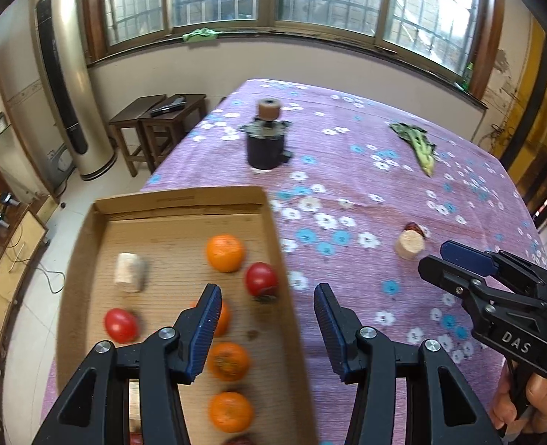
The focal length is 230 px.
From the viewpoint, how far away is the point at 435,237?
25.9 centimetres

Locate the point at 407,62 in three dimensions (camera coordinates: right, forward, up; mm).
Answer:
(729, 845, 865)

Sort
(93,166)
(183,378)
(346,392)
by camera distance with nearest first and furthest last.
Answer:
1. (183,378)
2. (346,392)
3. (93,166)

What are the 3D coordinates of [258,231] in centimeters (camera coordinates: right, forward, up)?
(-1.6, 24.6, -1.0)

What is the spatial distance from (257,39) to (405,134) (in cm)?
99.9

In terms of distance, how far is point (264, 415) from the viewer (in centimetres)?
13.4

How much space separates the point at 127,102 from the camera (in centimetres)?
128.5

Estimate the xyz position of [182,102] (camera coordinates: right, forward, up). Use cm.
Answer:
(-49.7, 107.2, 66.7)

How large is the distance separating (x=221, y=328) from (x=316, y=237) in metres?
0.14

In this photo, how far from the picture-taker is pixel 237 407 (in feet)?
0.39

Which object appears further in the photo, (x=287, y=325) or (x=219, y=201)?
(x=219, y=201)

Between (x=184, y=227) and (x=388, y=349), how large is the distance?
0.736 feet

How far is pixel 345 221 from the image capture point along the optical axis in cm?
27.0

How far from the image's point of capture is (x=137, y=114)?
1.06 m

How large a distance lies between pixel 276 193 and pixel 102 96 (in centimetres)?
193.8

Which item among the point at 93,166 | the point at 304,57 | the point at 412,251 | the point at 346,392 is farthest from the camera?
the point at 93,166

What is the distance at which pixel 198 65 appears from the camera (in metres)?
1.08

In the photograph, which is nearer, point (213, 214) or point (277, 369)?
point (277, 369)

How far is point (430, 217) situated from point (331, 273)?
0.630 feet

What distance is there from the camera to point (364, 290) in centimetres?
21.5

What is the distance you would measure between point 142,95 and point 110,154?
0.57 metres

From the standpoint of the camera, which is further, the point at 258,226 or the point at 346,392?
the point at 258,226

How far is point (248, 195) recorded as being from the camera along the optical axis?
0.788ft
